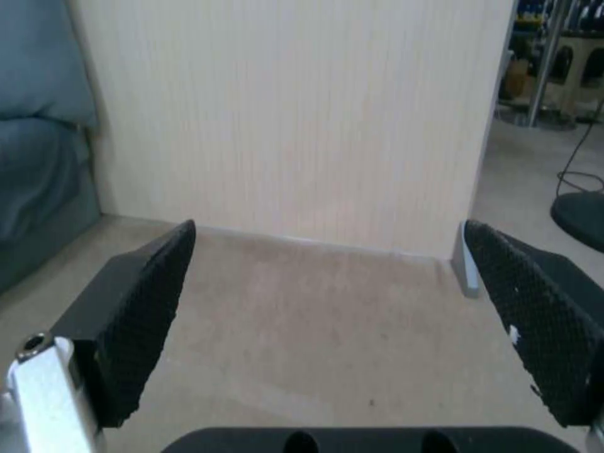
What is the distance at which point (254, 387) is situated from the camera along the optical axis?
63.4cm

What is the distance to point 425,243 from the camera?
3.121ft

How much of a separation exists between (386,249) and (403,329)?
266mm

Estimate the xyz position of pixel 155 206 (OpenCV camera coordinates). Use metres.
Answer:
(-0.522, -0.056, 1.104)

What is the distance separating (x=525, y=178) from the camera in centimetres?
155.1

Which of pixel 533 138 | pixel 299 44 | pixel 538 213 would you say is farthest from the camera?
pixel 533 138

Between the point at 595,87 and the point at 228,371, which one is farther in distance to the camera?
the point at 595,87

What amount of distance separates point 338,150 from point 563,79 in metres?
2.933

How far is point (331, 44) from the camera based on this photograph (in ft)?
2.556

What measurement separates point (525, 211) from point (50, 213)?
1.722m

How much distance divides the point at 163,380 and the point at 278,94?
606mm

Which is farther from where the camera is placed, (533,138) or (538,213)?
(533,138)

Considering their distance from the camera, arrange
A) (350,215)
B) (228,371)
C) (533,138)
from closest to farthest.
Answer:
(228,371)
(350,215)
(533,138)

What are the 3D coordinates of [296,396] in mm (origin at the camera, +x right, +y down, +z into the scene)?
(-9, 258, 624)

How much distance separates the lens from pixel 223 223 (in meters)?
1.074

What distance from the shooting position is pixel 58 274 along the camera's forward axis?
89.7cm

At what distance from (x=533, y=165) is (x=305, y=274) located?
1538 millimetres

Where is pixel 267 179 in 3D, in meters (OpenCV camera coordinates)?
(-0.106, -0.113, 0.972)

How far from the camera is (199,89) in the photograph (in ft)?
2.938

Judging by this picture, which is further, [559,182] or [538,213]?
[559,182]

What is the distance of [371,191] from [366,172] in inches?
1.97

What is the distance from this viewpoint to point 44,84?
33.71 inches

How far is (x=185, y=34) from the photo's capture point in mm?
840
